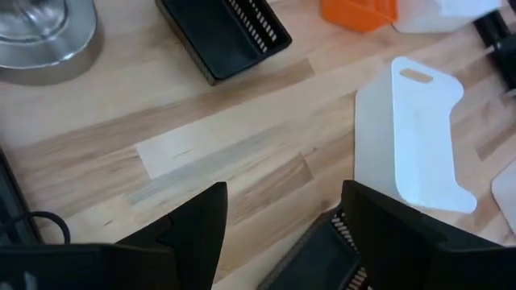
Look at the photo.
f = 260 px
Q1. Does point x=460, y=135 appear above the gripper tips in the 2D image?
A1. yes

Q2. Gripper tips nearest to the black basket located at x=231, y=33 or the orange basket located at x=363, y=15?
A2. black basket

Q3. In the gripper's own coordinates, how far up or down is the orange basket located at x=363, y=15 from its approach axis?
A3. up: 11.1 cm

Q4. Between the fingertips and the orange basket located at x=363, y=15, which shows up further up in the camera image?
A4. the orange basket located at x=363, y=15

